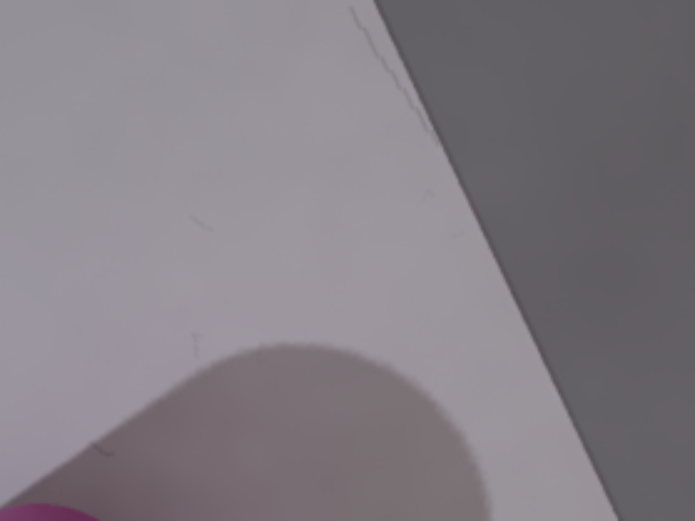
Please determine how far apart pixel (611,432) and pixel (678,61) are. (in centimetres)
~8.7 centimetres
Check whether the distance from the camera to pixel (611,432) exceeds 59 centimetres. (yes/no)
no
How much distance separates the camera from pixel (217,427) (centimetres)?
Close to 32.9 centimetres.
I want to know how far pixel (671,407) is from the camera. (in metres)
About 0.311 metres from the camera.
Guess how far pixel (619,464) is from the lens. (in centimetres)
Roughly 31.4 centimetres from the viewpoint.
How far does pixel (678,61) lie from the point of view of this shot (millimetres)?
About 306 millimetres.
